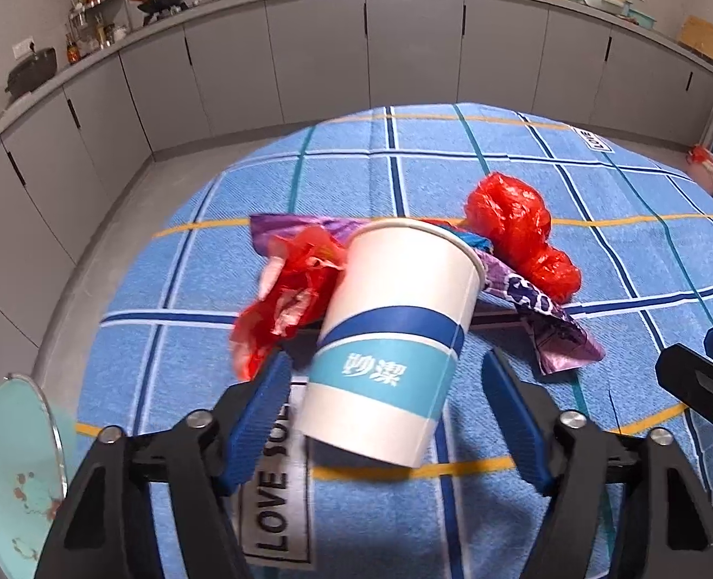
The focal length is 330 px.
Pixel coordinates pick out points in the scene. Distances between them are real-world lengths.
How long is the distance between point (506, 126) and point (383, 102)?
132.2 cm

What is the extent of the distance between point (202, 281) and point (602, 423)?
0.25m

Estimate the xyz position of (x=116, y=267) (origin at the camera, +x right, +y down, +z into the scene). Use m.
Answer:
(-0.982, -0.073, 1.108)

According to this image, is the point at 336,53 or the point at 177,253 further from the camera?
the point at 336,53

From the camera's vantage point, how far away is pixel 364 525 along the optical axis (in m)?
0.12

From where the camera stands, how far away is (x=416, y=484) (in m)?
0.13

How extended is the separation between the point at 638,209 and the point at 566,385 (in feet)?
0.64

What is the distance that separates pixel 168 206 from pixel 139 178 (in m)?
0.42

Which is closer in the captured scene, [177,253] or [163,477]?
[163,477]

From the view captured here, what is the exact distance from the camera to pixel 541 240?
6.48 inches

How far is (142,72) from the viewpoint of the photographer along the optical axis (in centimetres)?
114.8

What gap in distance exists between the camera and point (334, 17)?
3.487 ft

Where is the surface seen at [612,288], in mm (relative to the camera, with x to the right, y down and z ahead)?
(170, 2, 177)

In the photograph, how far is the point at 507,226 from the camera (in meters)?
0.17

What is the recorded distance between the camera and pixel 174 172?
1479 millimetres

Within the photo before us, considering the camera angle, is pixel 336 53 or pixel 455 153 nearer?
pixel 455 153

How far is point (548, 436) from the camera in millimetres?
67

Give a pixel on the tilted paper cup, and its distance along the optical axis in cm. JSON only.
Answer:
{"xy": [396, 325], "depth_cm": 11.2}
